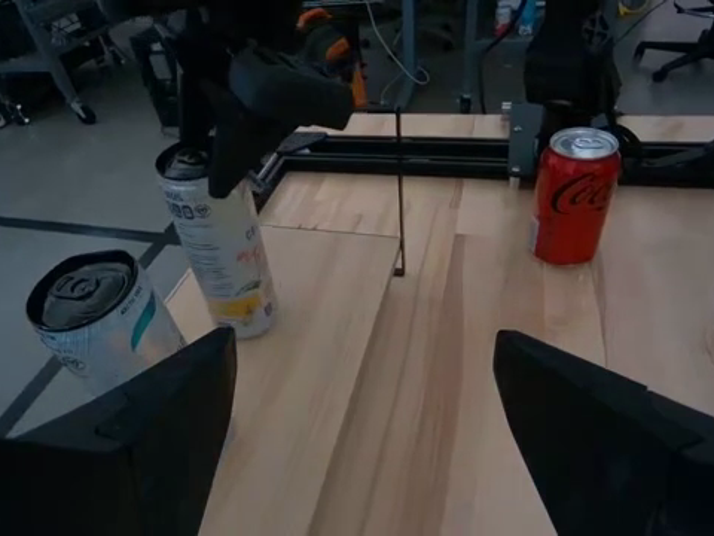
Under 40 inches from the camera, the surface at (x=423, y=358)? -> Yes.
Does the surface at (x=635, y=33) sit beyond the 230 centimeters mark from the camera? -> Yes.
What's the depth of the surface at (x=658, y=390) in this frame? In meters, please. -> Roughly 0.379 meters.
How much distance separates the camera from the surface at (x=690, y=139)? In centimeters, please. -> Roughly 64.2 centimeters.
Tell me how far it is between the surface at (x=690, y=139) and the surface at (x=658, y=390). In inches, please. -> Roughly 16.6 inches.
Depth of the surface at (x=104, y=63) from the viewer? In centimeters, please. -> Roughly 404.4 centimeters.
